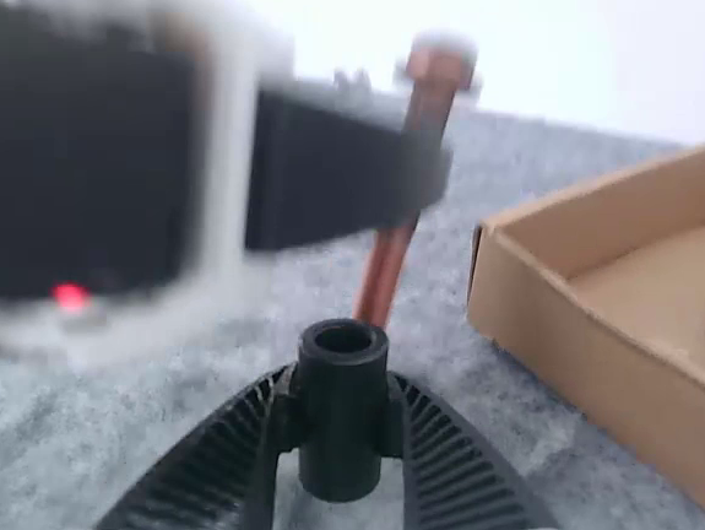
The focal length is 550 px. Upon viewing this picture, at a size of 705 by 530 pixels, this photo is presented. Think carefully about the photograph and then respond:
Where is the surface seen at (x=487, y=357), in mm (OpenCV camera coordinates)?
(47, 32, 189)

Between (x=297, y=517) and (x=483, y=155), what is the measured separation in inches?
10.65

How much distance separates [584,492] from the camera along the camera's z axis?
5.65 inches

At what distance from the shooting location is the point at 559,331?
0.16 metres

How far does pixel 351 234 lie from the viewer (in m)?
0.09

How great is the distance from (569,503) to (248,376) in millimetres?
104

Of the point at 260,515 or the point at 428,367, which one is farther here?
the point at 428,367

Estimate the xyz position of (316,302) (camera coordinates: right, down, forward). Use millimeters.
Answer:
(-14, 15, 220)

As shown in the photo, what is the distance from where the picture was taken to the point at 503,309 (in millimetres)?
178

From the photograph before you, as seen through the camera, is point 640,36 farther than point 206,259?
Yes

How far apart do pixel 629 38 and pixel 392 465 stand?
33.4 centimetres

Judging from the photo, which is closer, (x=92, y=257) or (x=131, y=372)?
(x=92, y=257)

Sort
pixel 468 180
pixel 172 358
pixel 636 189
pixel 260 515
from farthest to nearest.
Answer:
pixel 468 180, pixel 636 189, pixel 172 358, pixel 260 515

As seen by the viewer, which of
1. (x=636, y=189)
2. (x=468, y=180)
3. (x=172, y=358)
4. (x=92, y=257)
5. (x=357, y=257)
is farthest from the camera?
(x=468, y=180)

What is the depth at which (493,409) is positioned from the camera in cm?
16.9

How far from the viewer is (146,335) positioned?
70mm

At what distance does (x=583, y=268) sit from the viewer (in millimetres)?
222

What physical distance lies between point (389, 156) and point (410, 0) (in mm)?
399

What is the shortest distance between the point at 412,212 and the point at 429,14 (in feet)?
1.25

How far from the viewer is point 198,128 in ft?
0.21

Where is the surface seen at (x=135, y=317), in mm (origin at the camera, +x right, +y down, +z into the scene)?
(-26, 6, 68)

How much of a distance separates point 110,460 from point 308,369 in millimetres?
82

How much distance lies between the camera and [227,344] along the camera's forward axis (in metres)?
0.20
